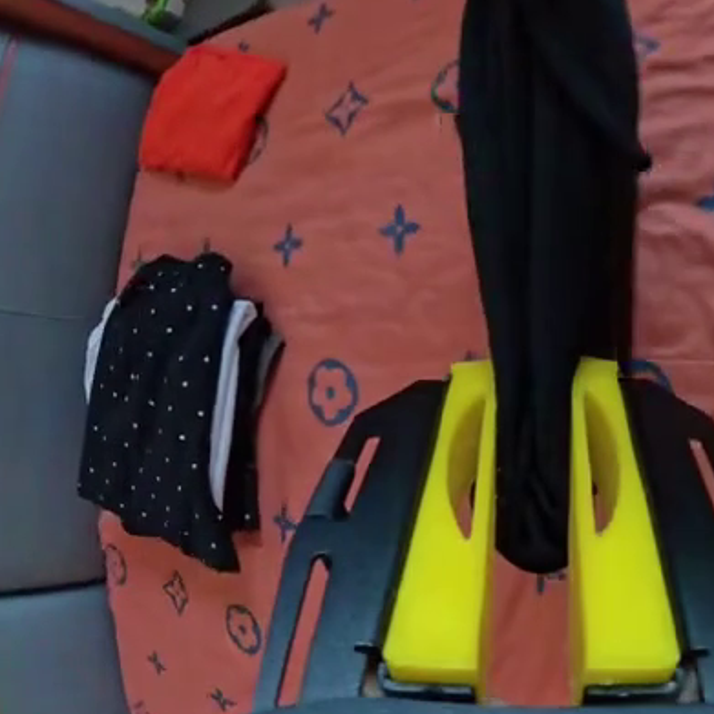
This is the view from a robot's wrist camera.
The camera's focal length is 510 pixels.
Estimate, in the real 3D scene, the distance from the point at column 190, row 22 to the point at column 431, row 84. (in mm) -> 716
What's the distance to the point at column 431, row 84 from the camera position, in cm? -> 49.6
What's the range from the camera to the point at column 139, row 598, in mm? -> 771
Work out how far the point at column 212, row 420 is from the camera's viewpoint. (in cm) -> 56.6
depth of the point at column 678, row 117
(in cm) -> 33.7
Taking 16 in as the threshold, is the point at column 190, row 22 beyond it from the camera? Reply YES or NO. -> YES.
